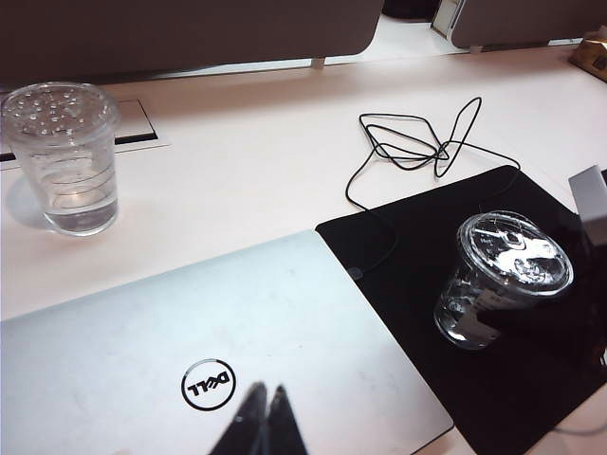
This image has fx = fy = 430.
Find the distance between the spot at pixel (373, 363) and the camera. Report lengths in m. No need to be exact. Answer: Roughly 0.37 m.
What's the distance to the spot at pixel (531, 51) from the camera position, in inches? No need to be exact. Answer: Roughly 41 in.
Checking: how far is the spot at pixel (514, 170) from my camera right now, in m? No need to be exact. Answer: Roughly 0.65 m.
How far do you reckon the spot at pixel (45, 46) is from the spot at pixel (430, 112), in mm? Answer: Roughly 571 mm.
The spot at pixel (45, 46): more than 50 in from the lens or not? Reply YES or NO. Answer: NO.
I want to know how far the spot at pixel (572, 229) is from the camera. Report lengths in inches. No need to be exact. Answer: Roughly 23 in.
